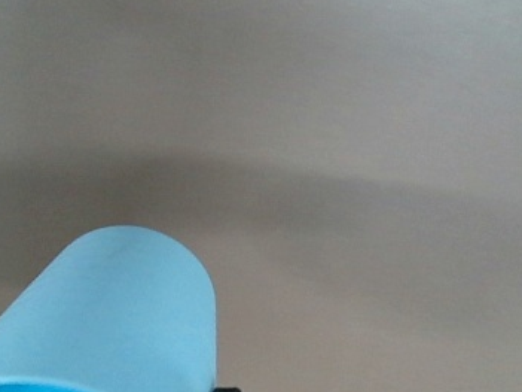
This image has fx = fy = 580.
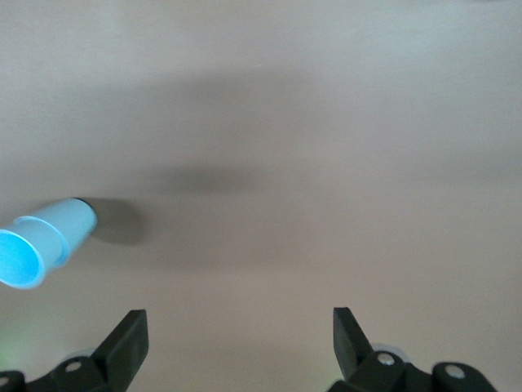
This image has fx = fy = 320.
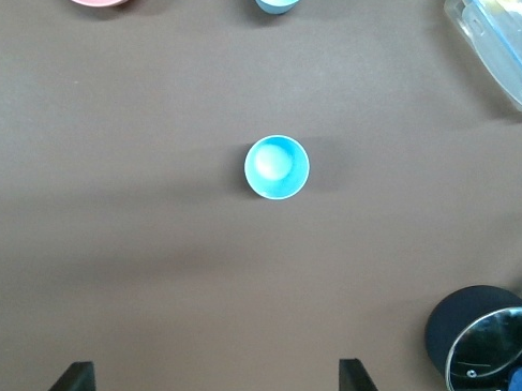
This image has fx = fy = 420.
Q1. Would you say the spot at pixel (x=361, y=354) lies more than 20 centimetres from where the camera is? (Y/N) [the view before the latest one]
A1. N.

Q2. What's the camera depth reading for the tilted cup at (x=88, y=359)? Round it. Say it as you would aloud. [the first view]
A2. Thirteen centimetres.

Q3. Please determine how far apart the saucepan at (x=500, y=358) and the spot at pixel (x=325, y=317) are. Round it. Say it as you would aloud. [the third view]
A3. Twenty-four centimetres.

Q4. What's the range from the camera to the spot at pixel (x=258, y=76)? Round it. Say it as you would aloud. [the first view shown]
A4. Twenty-six centimetres.

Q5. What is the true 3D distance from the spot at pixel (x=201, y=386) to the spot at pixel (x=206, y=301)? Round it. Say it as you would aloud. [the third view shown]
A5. Fourteen centimetres.

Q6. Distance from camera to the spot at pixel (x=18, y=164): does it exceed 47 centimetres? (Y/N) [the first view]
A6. N.

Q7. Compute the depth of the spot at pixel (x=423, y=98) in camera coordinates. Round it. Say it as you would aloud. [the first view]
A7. Twenty-six centimetres.

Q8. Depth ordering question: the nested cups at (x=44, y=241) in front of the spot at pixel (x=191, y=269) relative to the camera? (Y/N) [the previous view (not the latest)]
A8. Y.

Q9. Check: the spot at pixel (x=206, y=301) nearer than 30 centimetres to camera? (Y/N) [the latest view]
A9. N.

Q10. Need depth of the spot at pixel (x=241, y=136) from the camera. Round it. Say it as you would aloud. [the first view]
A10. Twenty-seven centimetres.

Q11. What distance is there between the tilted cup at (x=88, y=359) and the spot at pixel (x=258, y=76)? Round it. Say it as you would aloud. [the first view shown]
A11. Seventeen centimetres.

